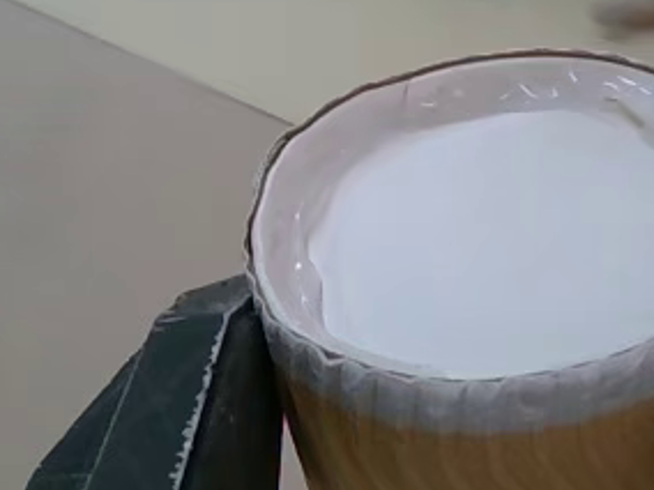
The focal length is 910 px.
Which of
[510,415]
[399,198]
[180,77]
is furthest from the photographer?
[180,77]

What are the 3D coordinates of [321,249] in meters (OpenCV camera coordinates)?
(0.000, 0.000, 0.093)

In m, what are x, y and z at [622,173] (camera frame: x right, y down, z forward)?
(0.032, -0.008, 0.094)

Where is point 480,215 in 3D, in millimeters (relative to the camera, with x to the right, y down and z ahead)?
(16, -3, 93)

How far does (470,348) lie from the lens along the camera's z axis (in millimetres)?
75

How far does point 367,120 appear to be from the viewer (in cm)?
10.9

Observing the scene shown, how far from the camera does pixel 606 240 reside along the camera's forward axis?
0.085 meters

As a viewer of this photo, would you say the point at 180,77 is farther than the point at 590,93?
Yes

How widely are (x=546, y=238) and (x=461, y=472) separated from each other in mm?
25

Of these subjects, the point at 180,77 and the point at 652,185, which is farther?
the point at 180,77

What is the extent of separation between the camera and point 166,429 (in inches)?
2.70

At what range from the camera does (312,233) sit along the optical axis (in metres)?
0.095

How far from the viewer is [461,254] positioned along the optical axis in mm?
88

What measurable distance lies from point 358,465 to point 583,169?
4.0 cm

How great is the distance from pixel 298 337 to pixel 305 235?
0.68 inches

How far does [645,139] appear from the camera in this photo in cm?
9.9

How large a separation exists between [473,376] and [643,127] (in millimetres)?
44

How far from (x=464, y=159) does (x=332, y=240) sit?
19mm

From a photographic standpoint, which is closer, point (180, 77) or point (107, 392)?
point (107, 392)

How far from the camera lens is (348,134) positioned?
10.8 centimetres

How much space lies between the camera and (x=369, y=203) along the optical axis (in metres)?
0.098

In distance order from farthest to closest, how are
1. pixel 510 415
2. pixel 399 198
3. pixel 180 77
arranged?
1. pixel 180 77
2. pixel 399 198
3. pixel 510 415
